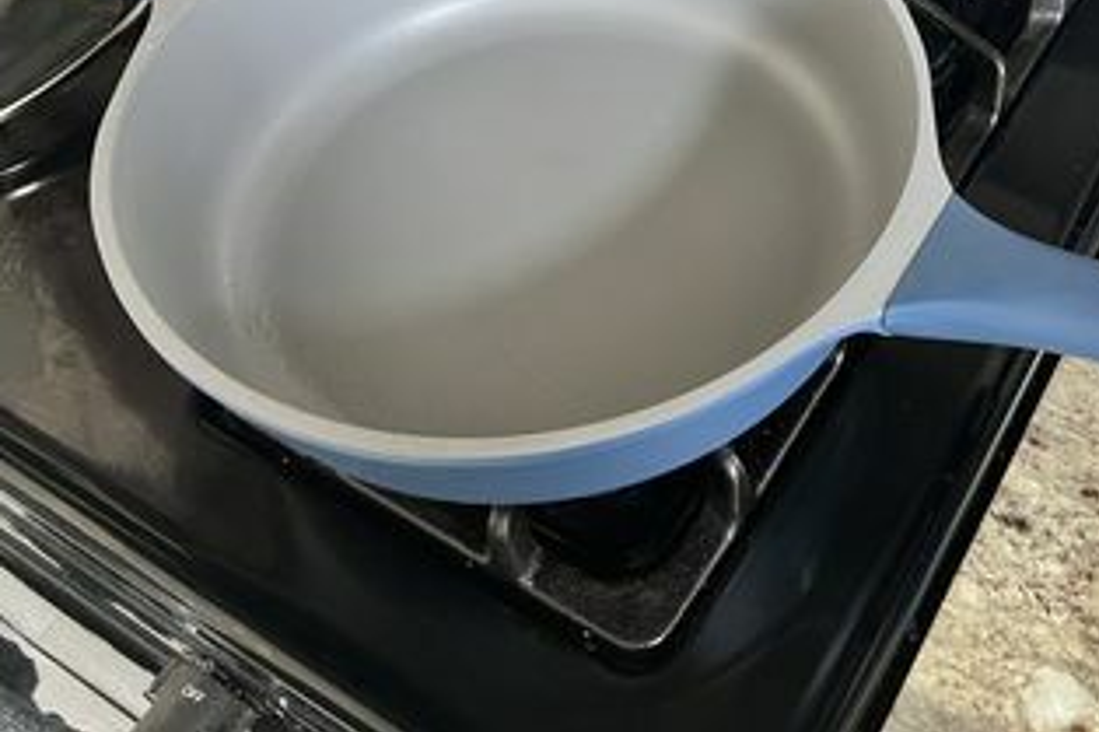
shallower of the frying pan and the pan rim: The pan rim
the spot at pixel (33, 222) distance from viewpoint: 30.1in
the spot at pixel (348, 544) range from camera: 26.7in
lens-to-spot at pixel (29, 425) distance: 27.9in
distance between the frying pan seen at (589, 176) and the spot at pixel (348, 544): 7.0in
